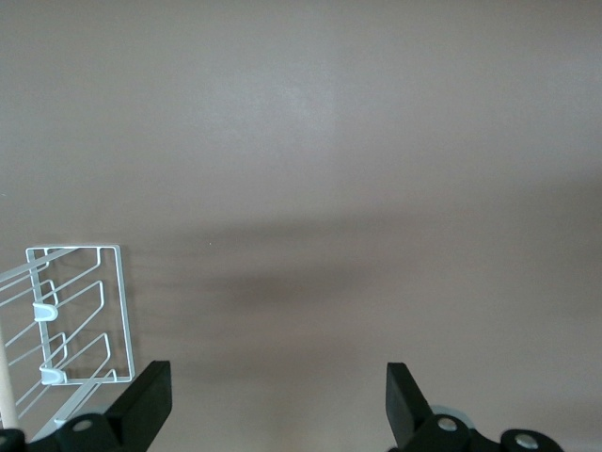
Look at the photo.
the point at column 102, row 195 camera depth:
53.6 centimetres
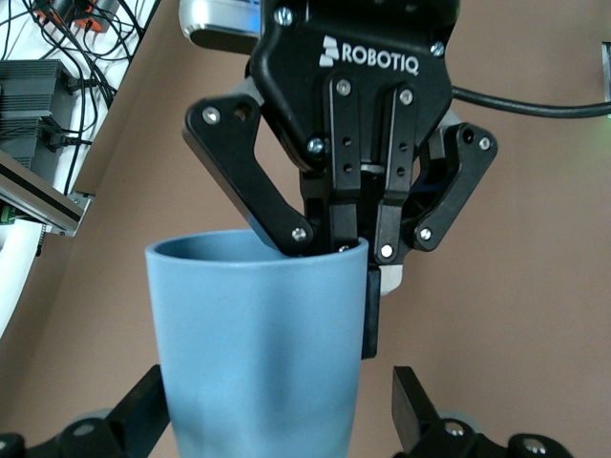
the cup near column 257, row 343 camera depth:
11.3 centimetres
